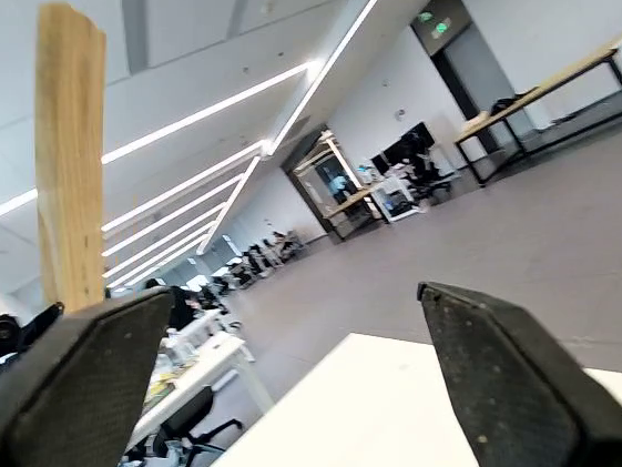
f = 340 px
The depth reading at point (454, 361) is eight centimetres.
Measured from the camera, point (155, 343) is eight centimetres away.
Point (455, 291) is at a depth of eight centimetres.
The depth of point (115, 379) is seven centimetres.
